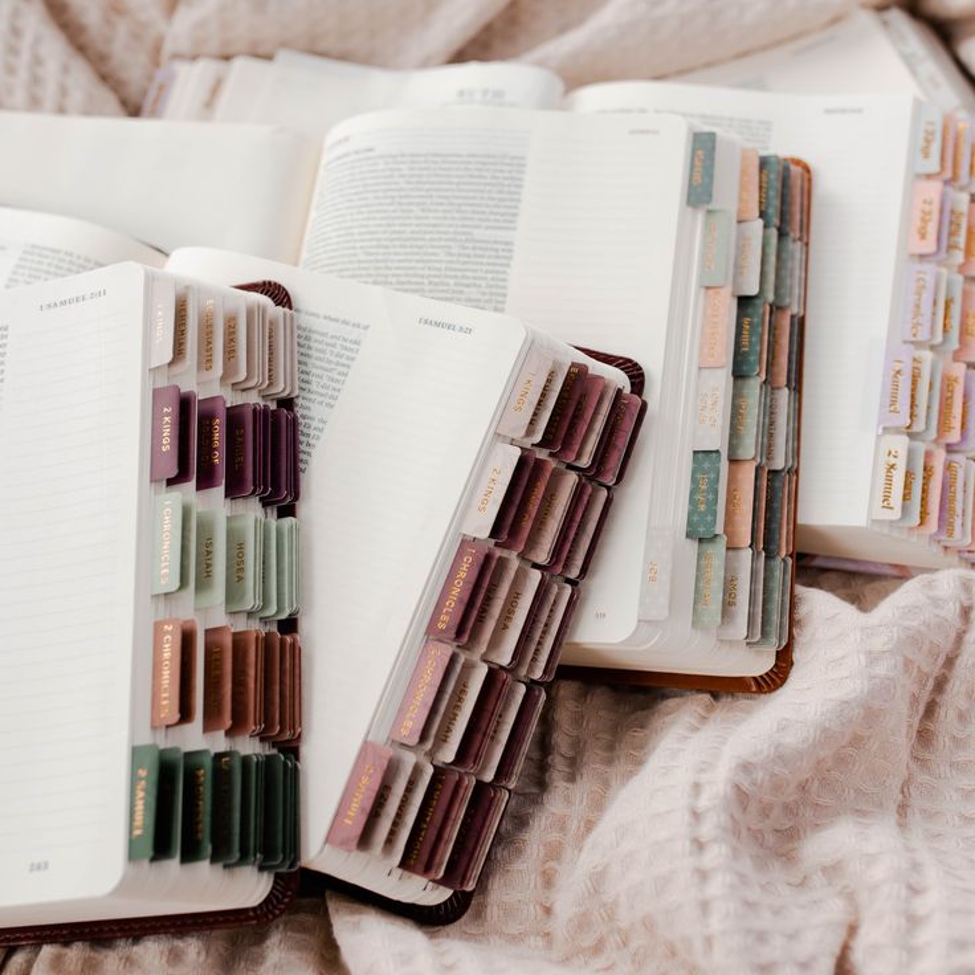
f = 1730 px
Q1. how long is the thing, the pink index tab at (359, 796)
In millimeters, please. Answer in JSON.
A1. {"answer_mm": 36}

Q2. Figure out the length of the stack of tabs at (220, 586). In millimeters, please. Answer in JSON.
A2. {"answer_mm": 193}

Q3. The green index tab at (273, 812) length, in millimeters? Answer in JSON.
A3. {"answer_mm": 38}

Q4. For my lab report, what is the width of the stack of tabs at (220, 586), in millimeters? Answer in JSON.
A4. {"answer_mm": 48}

